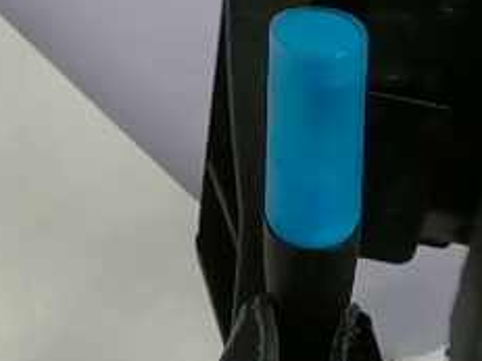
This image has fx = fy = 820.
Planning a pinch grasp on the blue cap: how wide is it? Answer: About 0.015 m.
